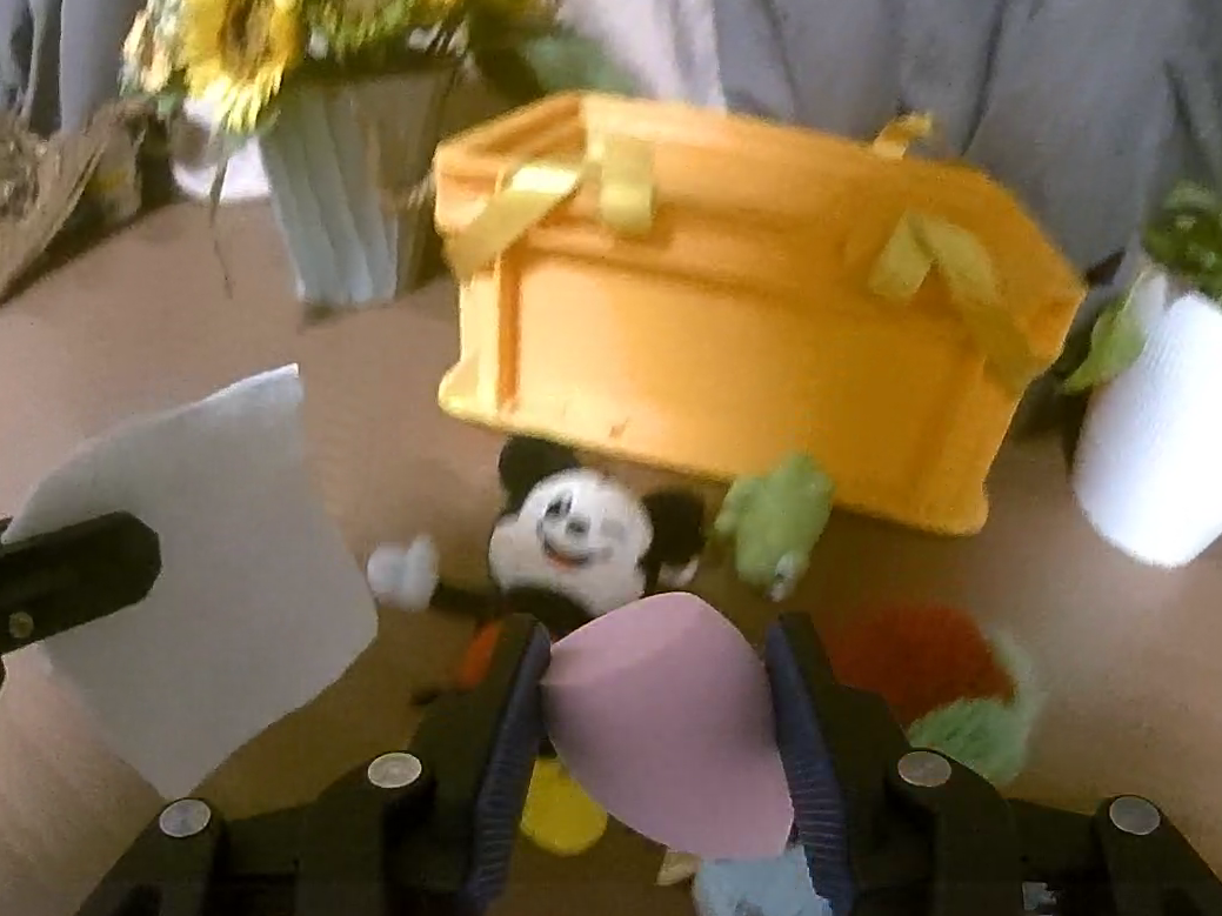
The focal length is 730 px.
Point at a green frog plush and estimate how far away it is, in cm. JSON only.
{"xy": [772, 514], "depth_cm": 29.1}
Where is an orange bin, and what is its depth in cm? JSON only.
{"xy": [719, 334], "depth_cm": 31.6}
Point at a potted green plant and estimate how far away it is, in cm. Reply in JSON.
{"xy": [1209, 366], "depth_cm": 27.2}
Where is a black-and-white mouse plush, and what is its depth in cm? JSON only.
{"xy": [575, 546], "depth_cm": 25.1}
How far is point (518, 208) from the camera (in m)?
0.285
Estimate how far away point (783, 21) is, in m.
0.421
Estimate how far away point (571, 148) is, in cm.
41.6
